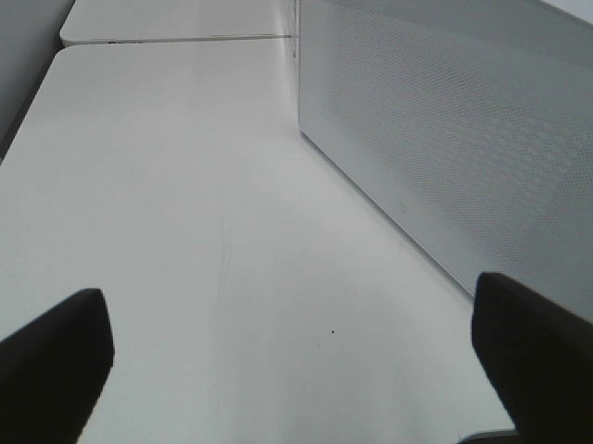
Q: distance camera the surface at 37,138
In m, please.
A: 0.553 m
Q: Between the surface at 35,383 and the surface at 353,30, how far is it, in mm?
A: 361 mm
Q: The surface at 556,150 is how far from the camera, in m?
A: 0.276 m
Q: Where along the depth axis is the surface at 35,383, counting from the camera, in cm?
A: 8.9 cm
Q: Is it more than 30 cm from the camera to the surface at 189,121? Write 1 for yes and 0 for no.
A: 1
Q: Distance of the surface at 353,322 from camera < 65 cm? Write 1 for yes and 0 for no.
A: 1
